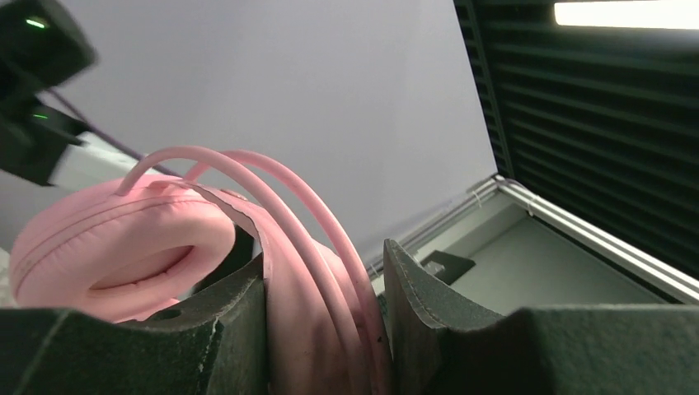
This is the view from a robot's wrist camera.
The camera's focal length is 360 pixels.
Need the closer of the surface at <275, 134> and the surface at <504, 195> to the camera.
Answer: surface at <275, 134>
Which is farther out, the surface at <397, 98> or the surface at <549, 106>?
Answer: surface at <549, 106>
Next, the distance between the surface at <504, 195> and the surface at <275, 134>. Report lengths in centimetres.
Answer: 59.3
What's the camera depth reading for the surface at <500, 74>, in centimetres?
Answer: 246.4
Which object has the greater depth, the surface at <438, 325> or the surface at <681, 99>?
Answer: surface at <681, 99>
